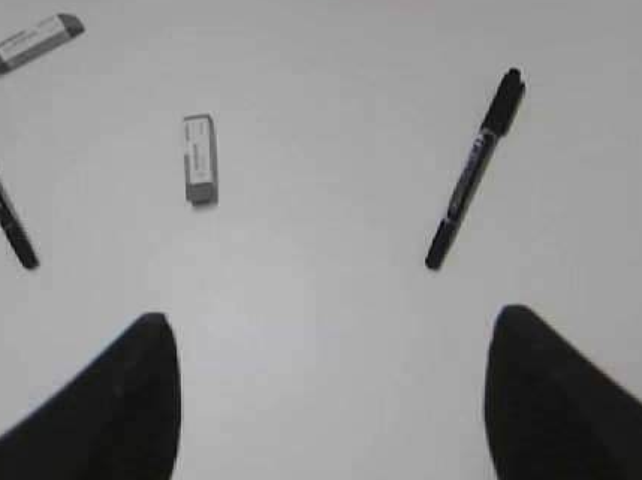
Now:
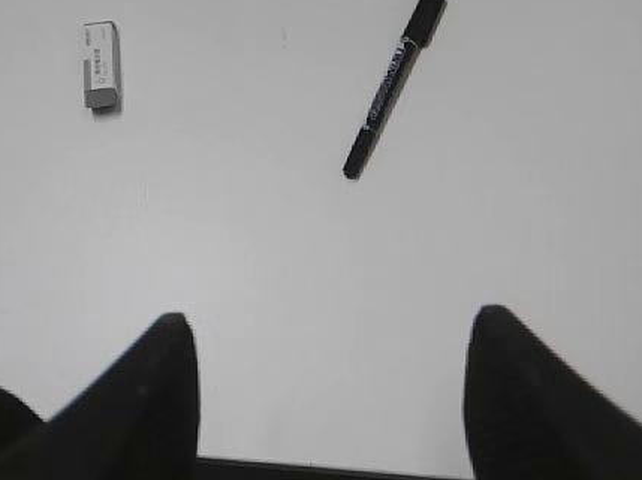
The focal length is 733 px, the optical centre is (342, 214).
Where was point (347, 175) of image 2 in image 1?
[429, 266]
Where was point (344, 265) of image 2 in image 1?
[427, 359]
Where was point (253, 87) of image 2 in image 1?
[338, 178]
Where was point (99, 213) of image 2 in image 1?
[199, 303]
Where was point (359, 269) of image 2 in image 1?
[442, 363]
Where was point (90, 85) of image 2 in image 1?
[190, 180]
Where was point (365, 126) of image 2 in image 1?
[446, 219]
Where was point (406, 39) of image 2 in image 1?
[485, 130]
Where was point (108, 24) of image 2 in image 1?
[205, 119]
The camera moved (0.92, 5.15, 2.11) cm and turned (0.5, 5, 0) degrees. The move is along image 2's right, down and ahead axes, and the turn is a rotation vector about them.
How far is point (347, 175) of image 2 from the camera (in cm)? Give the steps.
Same point in image 1: (429, 266)
Lens distortion: small
With the camera's turn undone = (429, 266) rotated by (-0.5, -5, 0) degrees = (365, 272)
Disparity in y = 272 − 175 = 97 px
Pixels from centre = 272 − 214 = 58 px
Depth = (focal length × move down − pixels from centre × move ahead) / disparity = (733 × 5.15 − 58 × 2.11) / 97 = (3774.95 − 122.38) / 97 = 3652.57 / 97 = 37.7 cm
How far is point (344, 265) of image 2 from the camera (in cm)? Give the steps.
Same point in image 1: (427, 359)
Lens distortion: small
With the camera's turn undone = (427, 359) rotated by (-0.5, -5, 0) degrees = (363, 365)
Disparity in y = 365 − 265 = 100 px
Pixels from centre = 365 − 214 = 151 px
Depth = (focal length × move down − pixels from centre × move ahead) / disparity = (733 × 5.15 − 151 × 2.11) / 100 = (3774.95 − 318.61) / 100 = 3456.34 / 100 = 34.6 cm
